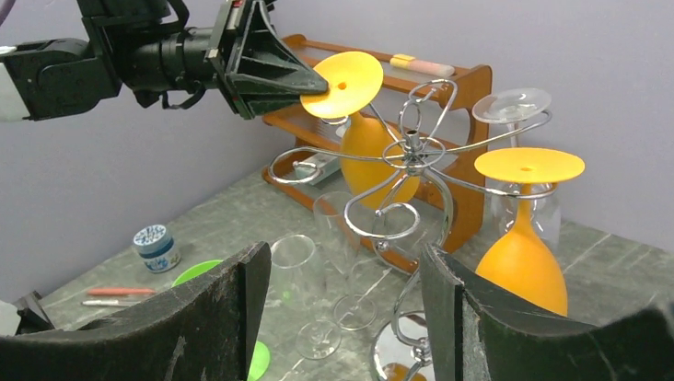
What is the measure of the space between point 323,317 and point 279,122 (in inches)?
17.40

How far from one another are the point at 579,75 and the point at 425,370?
49.1cm

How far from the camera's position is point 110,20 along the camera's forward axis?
1.158 ft

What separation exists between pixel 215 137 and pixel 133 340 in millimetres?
950

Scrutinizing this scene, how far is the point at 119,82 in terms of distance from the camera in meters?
0.390

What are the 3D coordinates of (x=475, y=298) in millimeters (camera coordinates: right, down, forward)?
(30, 24, 85)

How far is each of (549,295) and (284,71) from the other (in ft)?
0.947

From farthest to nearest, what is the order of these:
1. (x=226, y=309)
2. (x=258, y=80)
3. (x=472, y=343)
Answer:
(x=258, y=80)
(x=226, y=309)
(x=472, y=343)

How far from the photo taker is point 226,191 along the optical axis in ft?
3.237

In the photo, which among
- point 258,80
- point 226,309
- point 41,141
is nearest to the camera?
point 226,309

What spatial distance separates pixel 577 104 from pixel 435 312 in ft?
2.082

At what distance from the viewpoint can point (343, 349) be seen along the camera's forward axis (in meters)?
0.567

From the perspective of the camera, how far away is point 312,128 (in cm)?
83.9

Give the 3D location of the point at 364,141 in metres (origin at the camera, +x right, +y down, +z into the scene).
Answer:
(0.026, -0.047, 0.384)

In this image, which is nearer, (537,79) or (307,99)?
(307,99)

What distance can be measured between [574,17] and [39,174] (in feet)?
2.997

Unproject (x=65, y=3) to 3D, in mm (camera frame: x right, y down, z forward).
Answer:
(-448, -310, 690)

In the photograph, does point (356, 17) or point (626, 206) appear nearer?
point (626, 206)

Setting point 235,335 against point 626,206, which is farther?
point 626,206

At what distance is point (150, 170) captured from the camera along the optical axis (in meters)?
0.874

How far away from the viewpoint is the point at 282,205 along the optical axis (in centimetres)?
89.7

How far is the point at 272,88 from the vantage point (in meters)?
0.351

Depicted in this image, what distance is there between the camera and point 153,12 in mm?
365
